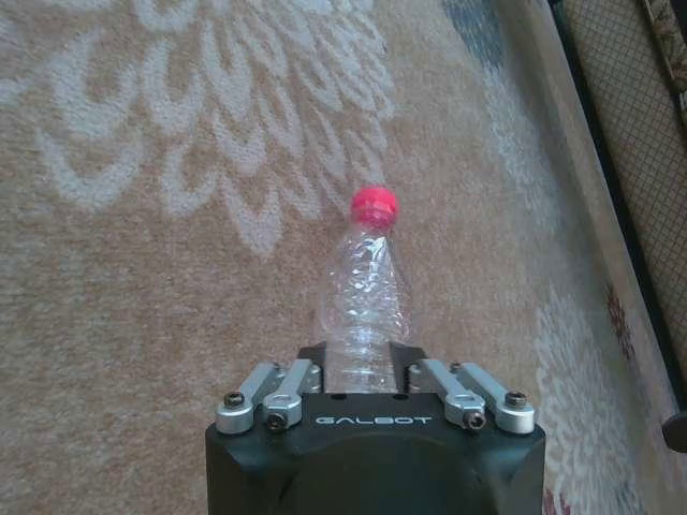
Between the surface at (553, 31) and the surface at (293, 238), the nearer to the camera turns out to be the surface at (293, 238).
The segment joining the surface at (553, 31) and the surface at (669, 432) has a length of 1404 millimetres.
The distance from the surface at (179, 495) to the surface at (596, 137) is 1855 millimetres.
